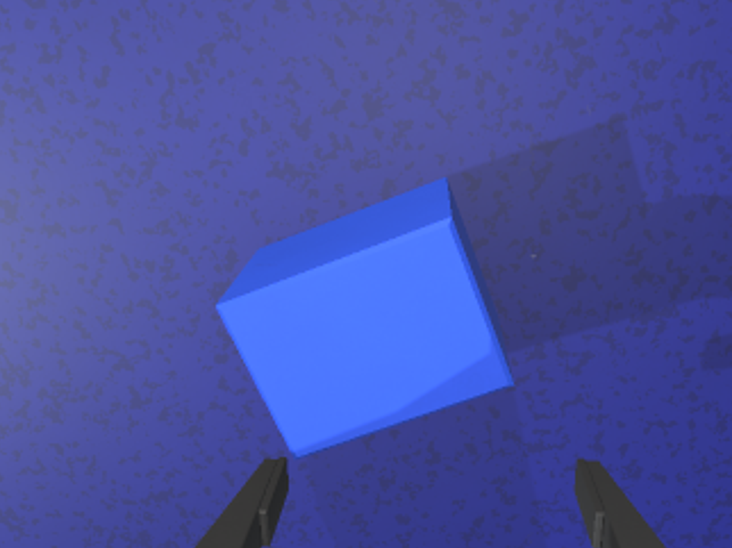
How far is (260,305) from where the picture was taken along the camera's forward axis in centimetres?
14.6

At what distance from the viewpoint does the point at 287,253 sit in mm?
167

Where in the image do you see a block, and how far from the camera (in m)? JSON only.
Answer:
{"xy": [367, 321], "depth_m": 0.145}

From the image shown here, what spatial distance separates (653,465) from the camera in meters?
0.196

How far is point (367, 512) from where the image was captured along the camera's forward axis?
20.7cm

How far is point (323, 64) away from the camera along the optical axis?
174mm

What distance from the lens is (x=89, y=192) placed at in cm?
18.6

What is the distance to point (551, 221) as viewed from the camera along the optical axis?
180 millimetres

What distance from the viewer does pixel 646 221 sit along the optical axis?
0.178 meters
